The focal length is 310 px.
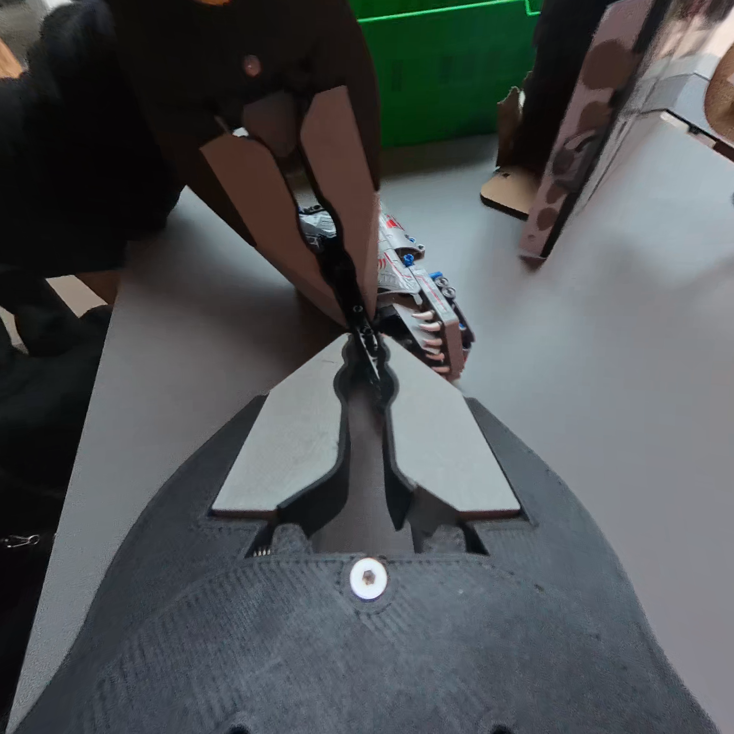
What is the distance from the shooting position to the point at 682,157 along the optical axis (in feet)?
1.01

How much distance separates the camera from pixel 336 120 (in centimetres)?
12.9

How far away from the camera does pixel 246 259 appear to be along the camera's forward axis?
0.27 m

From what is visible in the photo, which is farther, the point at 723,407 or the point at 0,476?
the point at 0,476

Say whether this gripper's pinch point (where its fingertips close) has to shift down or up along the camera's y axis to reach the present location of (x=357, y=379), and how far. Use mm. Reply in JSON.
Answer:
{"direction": "down", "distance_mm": 22}

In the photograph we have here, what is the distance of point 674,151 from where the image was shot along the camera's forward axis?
316mm

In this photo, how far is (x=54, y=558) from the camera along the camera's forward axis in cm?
16.0

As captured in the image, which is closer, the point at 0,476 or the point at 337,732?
the point at 337,732

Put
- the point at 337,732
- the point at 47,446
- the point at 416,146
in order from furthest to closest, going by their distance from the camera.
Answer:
the point at 416,146
the point at 47,446
the point at 337,732

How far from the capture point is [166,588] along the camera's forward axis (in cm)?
5.2

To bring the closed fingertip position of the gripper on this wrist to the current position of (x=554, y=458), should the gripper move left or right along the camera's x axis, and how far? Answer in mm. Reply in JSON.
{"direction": "right", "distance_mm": 105}

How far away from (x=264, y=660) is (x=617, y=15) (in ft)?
0.86

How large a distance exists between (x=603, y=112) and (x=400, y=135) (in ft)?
0.74

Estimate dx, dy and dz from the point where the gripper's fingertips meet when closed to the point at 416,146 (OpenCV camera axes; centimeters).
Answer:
(5.6, -23.5, 19.6)

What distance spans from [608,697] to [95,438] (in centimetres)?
25.2

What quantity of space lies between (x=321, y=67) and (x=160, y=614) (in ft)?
0.57

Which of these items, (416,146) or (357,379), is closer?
(357,379)

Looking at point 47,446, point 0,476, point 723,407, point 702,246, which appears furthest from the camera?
point 702,246

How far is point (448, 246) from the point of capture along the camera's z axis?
264 mm

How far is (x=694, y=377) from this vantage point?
0.625 feet

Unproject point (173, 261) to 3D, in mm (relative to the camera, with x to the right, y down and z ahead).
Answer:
(-173, -94, 274)

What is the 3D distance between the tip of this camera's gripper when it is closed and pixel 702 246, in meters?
0.29

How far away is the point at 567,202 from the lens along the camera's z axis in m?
0.21

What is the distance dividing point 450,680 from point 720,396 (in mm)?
247

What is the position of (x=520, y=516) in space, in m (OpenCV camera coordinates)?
(0.032, 0.031, 0.063)

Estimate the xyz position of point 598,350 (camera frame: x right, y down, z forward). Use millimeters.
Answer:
(153, -11, 204)

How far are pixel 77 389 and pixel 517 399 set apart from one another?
0.33m
